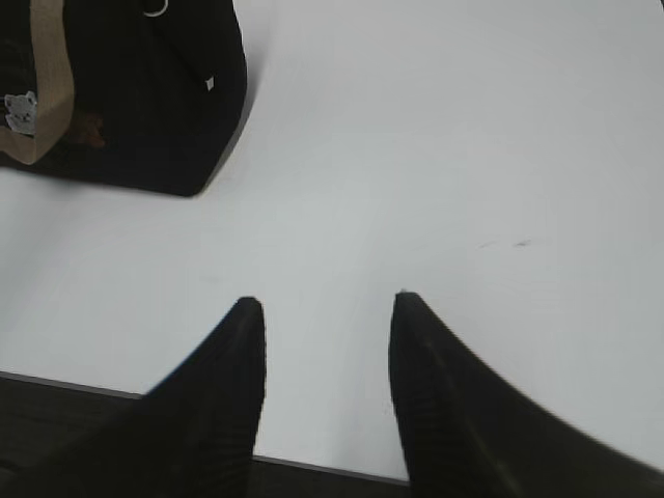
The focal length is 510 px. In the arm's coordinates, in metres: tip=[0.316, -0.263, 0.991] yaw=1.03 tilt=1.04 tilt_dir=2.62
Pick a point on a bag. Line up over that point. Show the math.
Bag: pixel (136, 104)
Going straight down, the gripper lands at: (337, 480)
Gap right in the picture ≈ -0.131 m
Gap up in the picture ≈ 0.226 m
Picture right, in the arm's axes = (cos(yaw), sin(yaw)) = (cos(1.03), sin(1.03)) = (0.515, 0.857)
Picture up, in the arm's axes = (-sin(yaw), cos(yaw)) = (-0.857, 0.515)
Move = gap right × picture right + gap up × picture up = -0.131 × (0.515, 0.857) + 0.226 × (-0.857, 0.515) = (-0.261, 0.004) m
New position = tip + move = (0.316, -0.263) + (-0.261, 0.004) = (0.055, -0.259) m
Length of the move = √((-0.261)² + 0.004²) = 0.261 m
Lined up before moving (within 0.02 m)? 0.261 ≥ 0.02, so no
